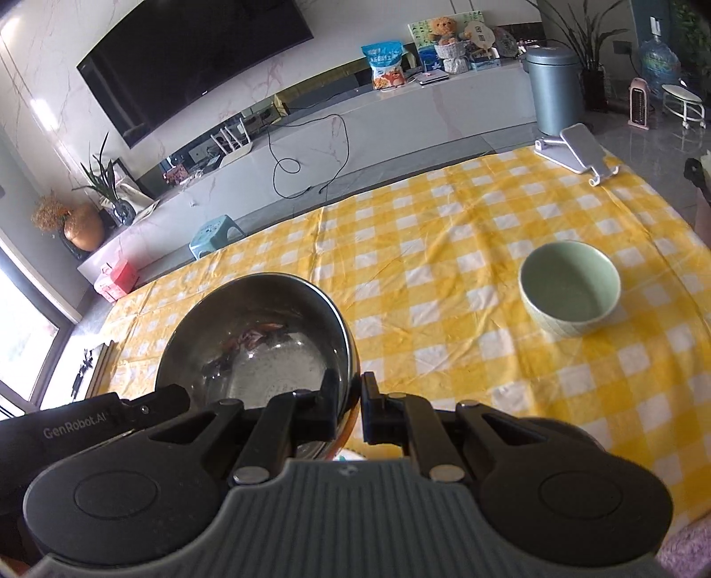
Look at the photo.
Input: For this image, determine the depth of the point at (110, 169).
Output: 149.0 cm
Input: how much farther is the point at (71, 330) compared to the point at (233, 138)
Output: 41.4 cm
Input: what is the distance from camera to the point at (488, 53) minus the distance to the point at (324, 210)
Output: 55.7 cm
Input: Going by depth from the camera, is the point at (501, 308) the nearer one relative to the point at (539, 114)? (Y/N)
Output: Y
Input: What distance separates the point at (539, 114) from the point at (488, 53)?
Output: 36.5 cm
